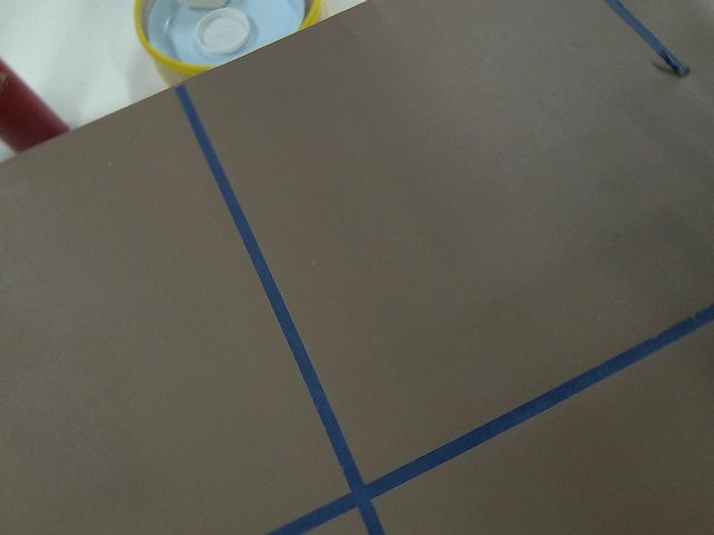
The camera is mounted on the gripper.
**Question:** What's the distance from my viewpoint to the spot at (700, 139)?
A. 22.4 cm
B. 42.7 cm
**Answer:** B

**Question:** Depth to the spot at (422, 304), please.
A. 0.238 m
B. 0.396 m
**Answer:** B

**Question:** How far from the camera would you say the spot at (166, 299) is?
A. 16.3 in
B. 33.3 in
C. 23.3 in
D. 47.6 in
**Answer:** A

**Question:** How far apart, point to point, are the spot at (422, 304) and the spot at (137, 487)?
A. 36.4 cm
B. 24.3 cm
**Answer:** B

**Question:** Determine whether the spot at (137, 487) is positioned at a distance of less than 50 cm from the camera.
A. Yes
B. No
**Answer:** A

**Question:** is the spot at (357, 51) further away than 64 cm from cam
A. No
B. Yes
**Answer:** A

